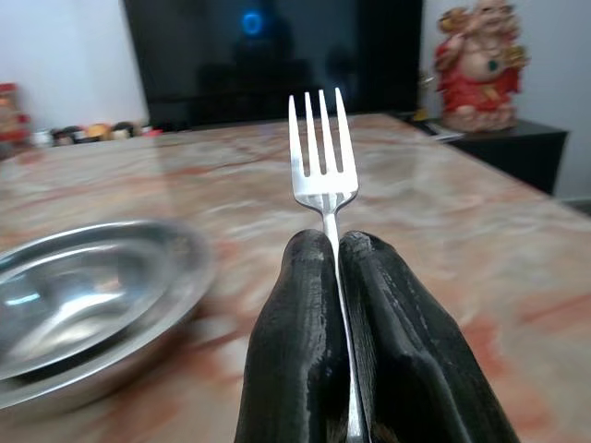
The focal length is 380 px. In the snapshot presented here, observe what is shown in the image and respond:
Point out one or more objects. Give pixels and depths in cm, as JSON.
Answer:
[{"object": "fork", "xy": [325, 189], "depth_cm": 13.1}, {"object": "bowl", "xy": [88, 301], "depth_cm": 23.2}]

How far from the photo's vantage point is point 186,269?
0.222 m

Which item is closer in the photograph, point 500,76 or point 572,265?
point 572,265

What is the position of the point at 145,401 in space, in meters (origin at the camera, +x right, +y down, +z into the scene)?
(-0.074, 0.094, 0.189)

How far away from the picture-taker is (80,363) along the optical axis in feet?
0.538

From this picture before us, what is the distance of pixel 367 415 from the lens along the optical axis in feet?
0.236

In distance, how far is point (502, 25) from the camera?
4.180 ft

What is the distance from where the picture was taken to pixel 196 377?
0.657 feet

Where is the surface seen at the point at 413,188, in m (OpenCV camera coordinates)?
(0.143, -0.032, 0.434)

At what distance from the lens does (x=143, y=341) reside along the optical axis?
16.6 cm

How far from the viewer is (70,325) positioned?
21.9cm

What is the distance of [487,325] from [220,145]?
0.596m

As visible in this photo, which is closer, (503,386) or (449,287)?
(503,386)

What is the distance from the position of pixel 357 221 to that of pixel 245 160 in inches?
11.53

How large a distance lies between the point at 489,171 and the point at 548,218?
13.9cm

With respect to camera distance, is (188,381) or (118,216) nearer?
(188,381)

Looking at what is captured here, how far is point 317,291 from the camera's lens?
6.8 cm

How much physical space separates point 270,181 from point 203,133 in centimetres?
40.1
